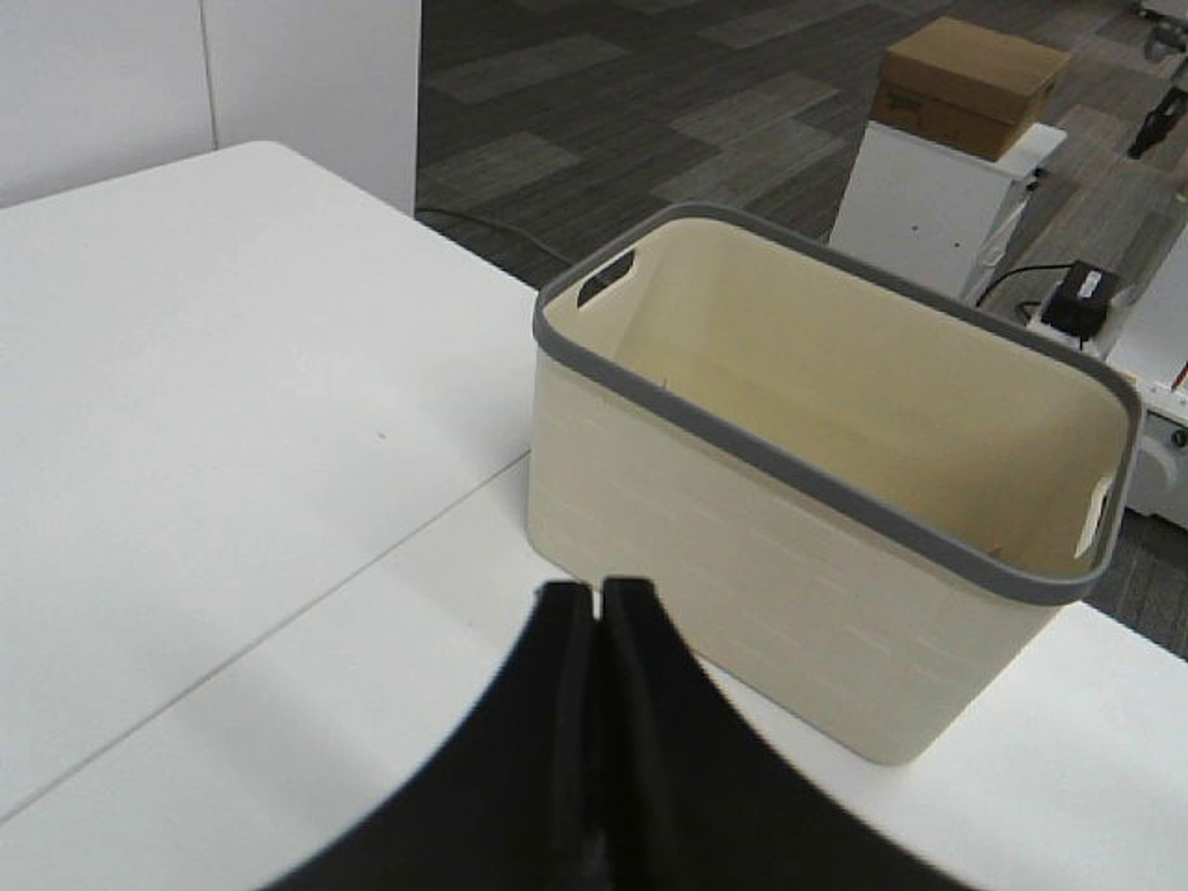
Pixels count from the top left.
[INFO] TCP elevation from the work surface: 43.0 cm
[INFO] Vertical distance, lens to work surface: 53.0 cm
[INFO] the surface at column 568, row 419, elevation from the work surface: 14.6 cm
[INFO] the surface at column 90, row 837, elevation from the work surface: 0.0 cm
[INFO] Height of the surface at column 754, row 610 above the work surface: 7.7 cm
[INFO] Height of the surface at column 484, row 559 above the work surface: 0.0 cm
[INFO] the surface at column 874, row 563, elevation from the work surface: 16.6 cm
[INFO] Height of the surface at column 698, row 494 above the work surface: 14.6 cm
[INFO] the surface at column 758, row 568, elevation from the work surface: 11.4 cm
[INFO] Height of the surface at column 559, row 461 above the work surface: 10.6 cm
